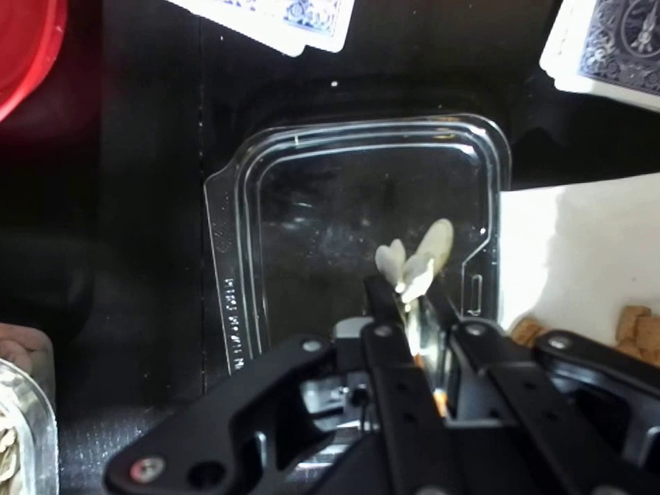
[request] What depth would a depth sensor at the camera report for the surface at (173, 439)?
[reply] approx. 8.8cm
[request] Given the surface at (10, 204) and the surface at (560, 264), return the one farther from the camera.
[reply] the surface at (560, 264)
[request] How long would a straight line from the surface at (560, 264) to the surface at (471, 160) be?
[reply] approx. 7.1cm
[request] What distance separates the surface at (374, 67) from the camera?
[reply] approx. 21.9cm
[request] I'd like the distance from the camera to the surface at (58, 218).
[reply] approx. 22.1cm
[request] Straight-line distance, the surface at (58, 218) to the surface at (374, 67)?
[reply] approx. 15.4cm
